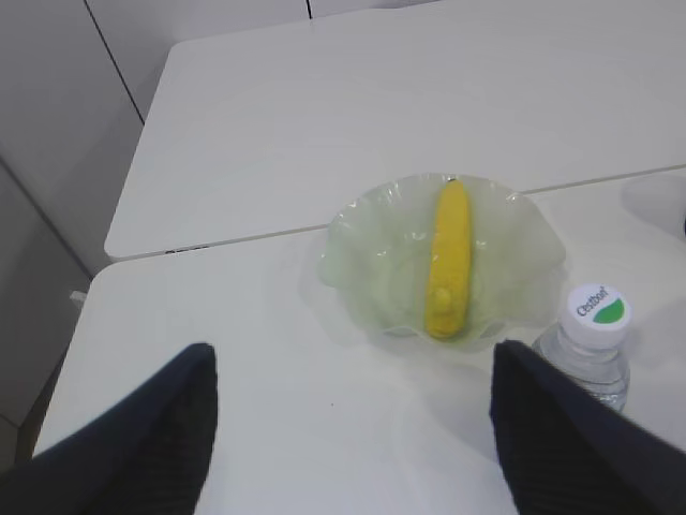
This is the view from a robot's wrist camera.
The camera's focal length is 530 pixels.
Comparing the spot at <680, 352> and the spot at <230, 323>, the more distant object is the spot at <230, 323>.
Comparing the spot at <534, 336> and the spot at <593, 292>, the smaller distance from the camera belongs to the spot at <593, 292>.
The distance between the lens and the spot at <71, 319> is 143 cm.
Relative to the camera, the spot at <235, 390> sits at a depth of 47 cm.
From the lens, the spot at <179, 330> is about 52 cm away.
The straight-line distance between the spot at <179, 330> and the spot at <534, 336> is 33 cm.
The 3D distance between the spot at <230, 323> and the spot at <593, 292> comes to 35 cm.
